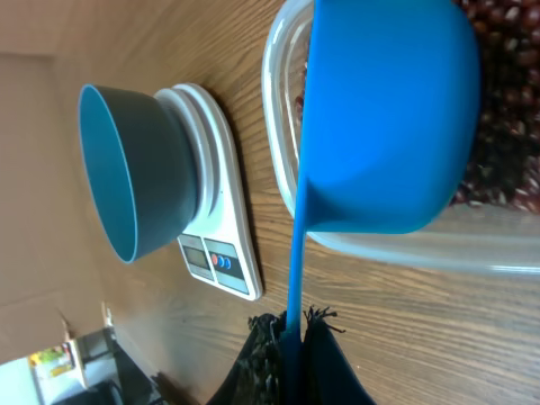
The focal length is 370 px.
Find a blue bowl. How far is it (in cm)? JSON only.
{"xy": [141, 170], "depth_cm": 28.1}
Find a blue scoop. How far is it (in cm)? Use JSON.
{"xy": [393, 62], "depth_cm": 10.2}
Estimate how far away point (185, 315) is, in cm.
56.0
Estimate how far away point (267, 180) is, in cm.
32.4
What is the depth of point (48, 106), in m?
0.98
